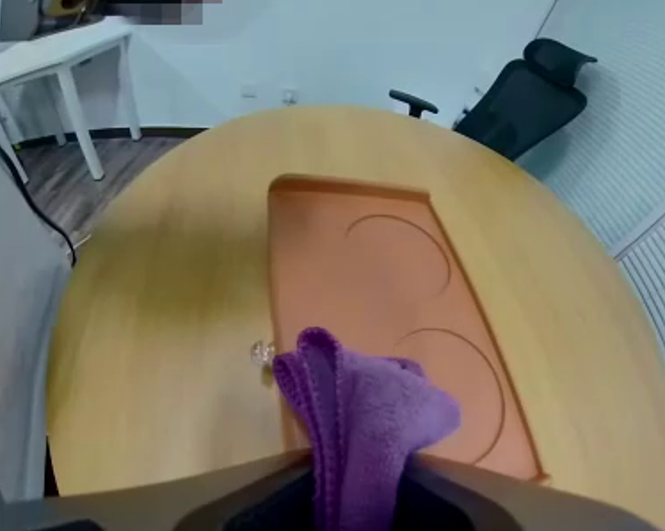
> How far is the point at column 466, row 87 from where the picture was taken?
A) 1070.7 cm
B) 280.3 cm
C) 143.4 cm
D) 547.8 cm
C
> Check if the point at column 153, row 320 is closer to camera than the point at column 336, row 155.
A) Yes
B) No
A
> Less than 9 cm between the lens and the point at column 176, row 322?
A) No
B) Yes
A
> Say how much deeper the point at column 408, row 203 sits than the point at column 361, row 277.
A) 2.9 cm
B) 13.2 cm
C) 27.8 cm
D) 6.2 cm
D
